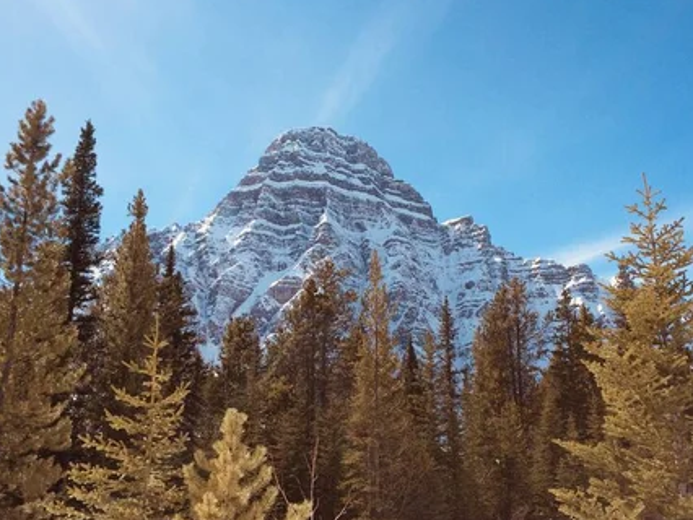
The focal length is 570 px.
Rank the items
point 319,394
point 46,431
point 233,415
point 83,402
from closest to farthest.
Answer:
point 233,415 → point 46,431 → point 83,402 → point 319,394

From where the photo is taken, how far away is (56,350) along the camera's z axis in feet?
55.9

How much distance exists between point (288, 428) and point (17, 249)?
39.2 feet

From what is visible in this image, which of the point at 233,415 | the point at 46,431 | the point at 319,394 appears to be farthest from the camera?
the point at 319,394

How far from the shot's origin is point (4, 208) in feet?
60.4

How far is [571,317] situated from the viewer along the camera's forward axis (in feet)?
132

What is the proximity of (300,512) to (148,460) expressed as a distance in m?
5.00

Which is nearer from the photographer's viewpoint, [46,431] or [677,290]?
[677,290]

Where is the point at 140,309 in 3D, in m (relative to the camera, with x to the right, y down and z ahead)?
(-8.06, 1.99, 22.72)

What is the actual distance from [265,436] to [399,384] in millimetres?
6209

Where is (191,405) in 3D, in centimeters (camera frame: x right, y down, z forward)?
(-791, 751, 2924)

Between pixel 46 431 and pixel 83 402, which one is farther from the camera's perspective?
pixel 83 402

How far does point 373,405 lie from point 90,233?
575 inches

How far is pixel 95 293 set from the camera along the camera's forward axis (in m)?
25.4

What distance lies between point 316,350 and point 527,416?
52.6 feet

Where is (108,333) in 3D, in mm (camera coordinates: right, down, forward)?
(-9022, 2854, 21973)

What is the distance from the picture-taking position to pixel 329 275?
29.0m

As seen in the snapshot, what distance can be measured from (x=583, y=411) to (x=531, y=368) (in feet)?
14.3

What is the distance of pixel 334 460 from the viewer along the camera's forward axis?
23733mm

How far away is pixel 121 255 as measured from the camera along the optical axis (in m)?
23.7

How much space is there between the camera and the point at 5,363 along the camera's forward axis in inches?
646

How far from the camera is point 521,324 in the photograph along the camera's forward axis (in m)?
38.0
